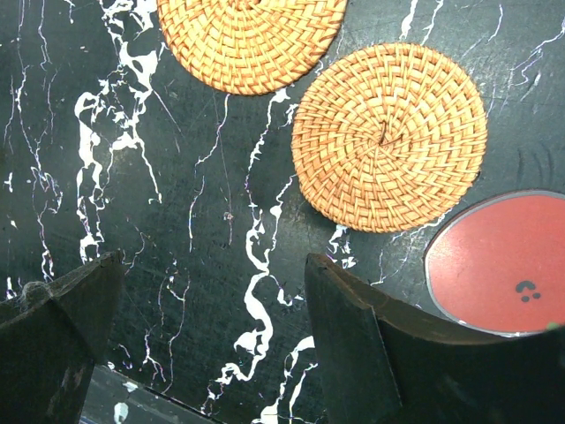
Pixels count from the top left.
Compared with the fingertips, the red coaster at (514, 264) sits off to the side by 16 centimeters right.
